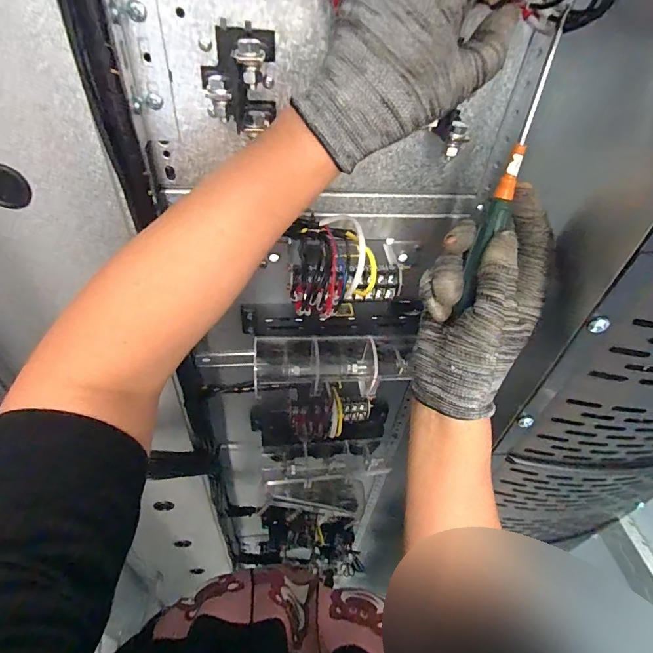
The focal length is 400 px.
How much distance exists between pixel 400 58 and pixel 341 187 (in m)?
0.15

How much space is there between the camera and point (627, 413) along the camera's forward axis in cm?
28.0

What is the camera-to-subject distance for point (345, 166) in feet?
0.78

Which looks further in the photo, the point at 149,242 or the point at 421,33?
the point at 149,242

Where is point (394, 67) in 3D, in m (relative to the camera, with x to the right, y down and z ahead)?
(0.035, -0.133, 0.204)

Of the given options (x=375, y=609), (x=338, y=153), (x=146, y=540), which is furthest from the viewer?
(x=146, y=540)

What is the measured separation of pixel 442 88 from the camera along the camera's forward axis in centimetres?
21.5

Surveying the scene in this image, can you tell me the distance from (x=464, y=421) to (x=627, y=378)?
0.342ft

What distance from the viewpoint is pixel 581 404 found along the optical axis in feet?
0.92

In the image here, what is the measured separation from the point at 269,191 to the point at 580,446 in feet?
0.99

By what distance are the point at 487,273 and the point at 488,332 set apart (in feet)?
0.13

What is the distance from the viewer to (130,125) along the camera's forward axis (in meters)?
0.26

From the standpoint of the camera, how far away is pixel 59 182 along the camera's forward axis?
1.022ft

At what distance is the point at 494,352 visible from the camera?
0.26 meters

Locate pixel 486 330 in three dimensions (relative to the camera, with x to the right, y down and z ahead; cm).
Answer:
(10.3, 0.3, 25.5)

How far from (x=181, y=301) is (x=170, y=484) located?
28.12 inches

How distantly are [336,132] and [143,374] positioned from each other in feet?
0.63

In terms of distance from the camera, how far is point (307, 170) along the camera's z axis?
233mm

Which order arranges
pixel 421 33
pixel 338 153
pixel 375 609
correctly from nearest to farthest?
pixel 421 33 → pixel 338 153 → pixel 375 609

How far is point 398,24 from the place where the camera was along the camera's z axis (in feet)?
0.63

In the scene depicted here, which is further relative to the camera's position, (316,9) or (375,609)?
(375,609)

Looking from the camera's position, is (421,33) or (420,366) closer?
(421,33)

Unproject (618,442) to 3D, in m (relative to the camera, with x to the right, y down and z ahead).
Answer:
(0.226, 0.090, 0.309)
